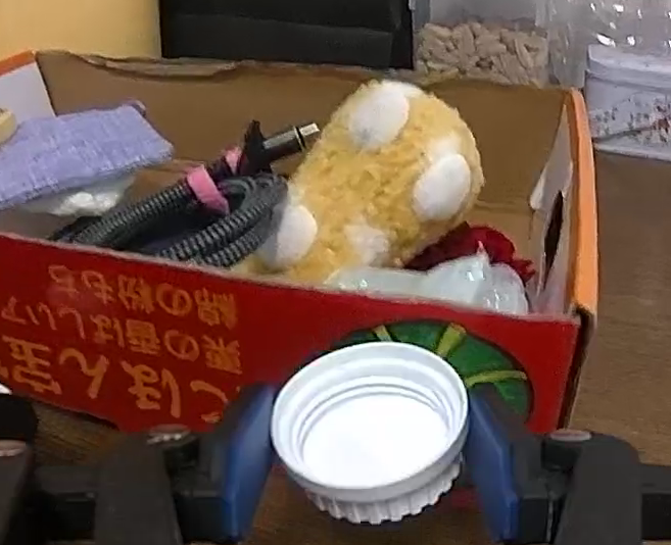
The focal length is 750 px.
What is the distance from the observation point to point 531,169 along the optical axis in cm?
38.5

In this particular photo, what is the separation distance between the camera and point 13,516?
0.077 meters

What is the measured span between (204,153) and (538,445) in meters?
0.360

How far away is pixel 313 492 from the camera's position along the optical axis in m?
0.131

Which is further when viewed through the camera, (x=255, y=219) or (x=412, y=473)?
(x=255, y=219)

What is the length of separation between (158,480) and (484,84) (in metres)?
0.325

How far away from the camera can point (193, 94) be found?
421 millimetres

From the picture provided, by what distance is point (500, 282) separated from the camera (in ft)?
0.717

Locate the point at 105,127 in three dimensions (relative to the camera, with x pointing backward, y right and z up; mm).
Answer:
(-322, -102, 63)

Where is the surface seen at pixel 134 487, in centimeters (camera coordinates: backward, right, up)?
(-8.4, -2.3, -2.5)

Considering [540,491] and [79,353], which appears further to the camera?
[79,353]

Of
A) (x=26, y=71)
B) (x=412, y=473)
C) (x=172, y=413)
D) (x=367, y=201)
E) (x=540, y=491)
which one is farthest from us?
(x=26, y=71)

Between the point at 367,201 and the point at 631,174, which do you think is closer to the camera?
the point at 367,201

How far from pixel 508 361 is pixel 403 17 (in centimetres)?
42.0

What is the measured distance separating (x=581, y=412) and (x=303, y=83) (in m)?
0.233

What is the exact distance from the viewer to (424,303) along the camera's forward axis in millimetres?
179

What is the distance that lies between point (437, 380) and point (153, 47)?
46.6cm

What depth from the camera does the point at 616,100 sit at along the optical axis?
1.582ft

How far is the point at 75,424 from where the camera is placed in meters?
0.238

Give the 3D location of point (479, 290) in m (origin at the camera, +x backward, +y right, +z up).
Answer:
(-0.210, 0.040, -0.005)

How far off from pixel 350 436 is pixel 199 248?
9.6 cm

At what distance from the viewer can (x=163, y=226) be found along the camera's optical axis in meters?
0.288

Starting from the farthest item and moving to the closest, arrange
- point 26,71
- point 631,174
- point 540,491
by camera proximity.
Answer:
1. point 631,174
2. point 26,71
3. point 540,491
